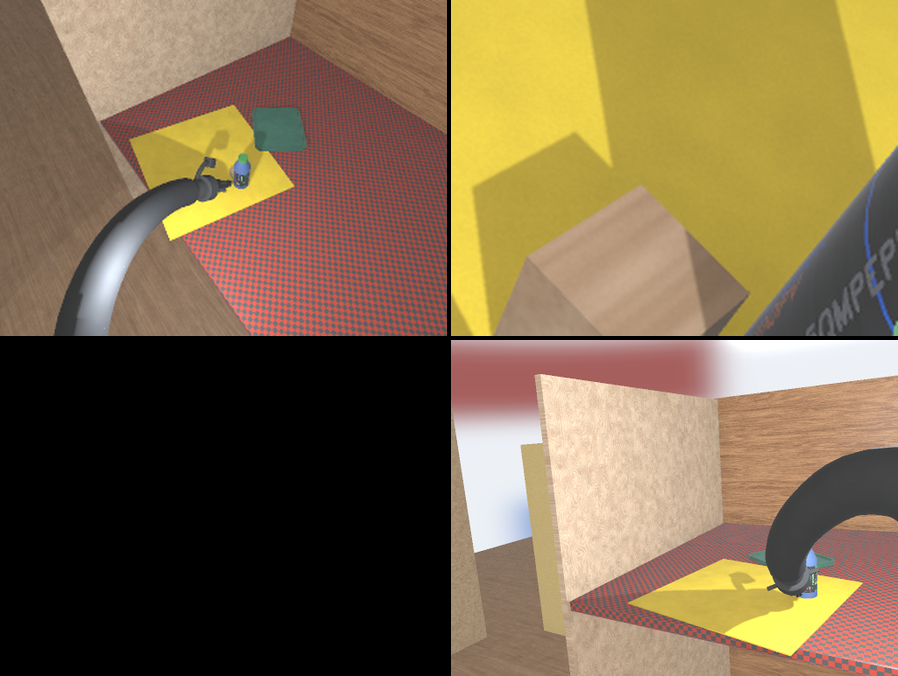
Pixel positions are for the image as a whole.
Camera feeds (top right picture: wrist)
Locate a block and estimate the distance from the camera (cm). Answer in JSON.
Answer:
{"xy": [614, 313], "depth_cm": 12.8}

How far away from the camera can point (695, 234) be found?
174 millimetres

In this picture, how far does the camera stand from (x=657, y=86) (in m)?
0.195

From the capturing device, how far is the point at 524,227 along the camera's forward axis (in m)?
0.161

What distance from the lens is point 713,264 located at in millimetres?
140

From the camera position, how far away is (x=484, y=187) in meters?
0.164

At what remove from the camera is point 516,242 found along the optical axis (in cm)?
15.9

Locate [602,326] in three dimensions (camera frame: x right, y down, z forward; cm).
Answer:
(-1.0, 2.1, 12.6)

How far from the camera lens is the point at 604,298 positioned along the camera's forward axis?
0.424ft

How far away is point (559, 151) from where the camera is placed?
175 mm
